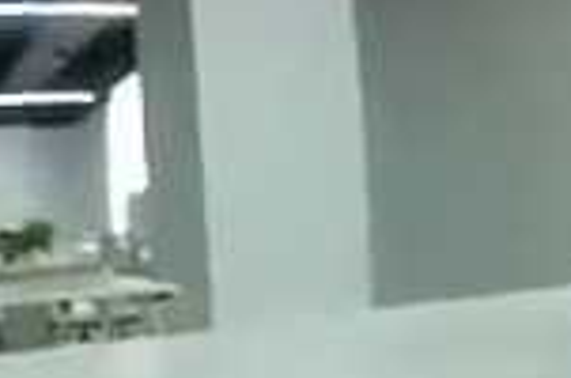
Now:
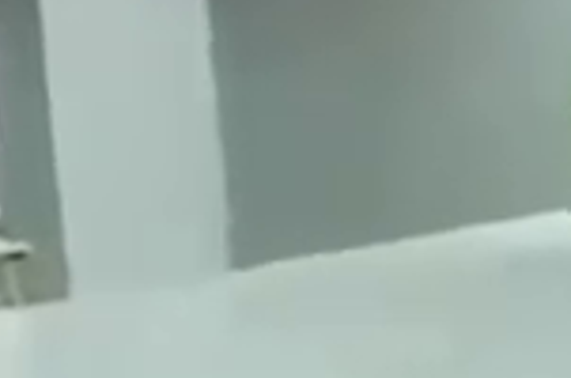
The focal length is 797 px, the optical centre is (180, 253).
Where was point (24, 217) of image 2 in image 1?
[173, 258]
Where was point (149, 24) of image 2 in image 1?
[299, 74]
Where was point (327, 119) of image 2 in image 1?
[470, 172]
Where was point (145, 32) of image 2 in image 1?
[295, 82]
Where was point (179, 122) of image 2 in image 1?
[326, 171]
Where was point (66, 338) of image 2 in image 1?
[155, 362]
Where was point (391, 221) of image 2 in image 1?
[527, 275]
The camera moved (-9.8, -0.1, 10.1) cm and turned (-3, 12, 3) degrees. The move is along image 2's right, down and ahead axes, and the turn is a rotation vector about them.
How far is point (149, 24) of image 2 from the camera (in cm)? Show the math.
Same point in image 1: (299, 74)
Lens distortion: too large to triangulate
Depth ≈ 307.0 cm
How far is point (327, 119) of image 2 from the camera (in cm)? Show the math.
Same point in image 1: (470, 172)
Lens distortion: too large to triangulate
Depth ≈ 324.5 cm
